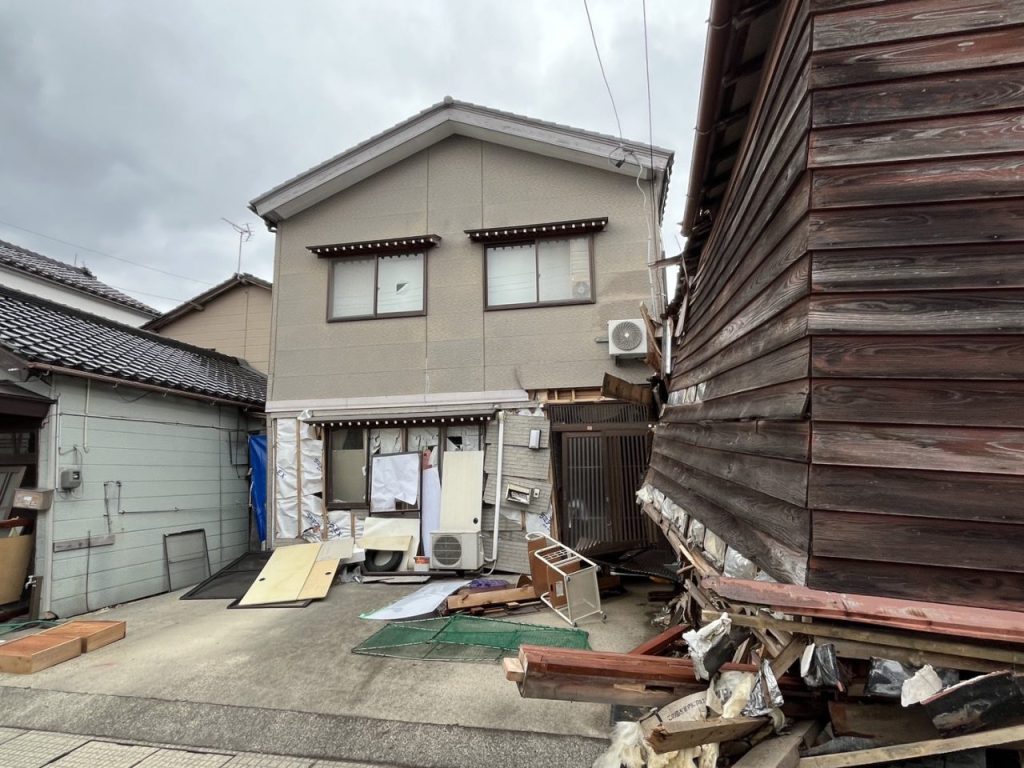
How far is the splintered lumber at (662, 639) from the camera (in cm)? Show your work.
Edge pixels: (634, 654), (685, 624)
True size ≈ 42.3 cm
Size in pixels = √((685 - 634)² + (654 - 624)²) = 59 px
Focal length ≈ 530 px
Distance = focal length · true size / size in pixels = 530 · 42.3 / 59 = 380.0 cm
